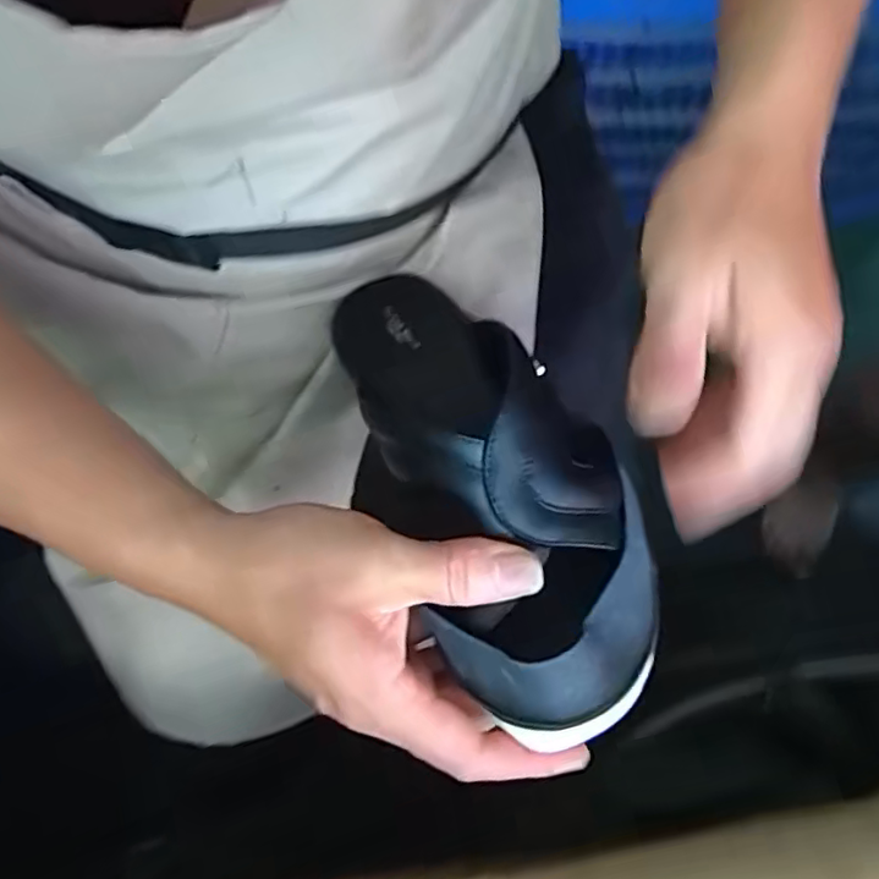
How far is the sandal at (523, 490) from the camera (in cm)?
31.5
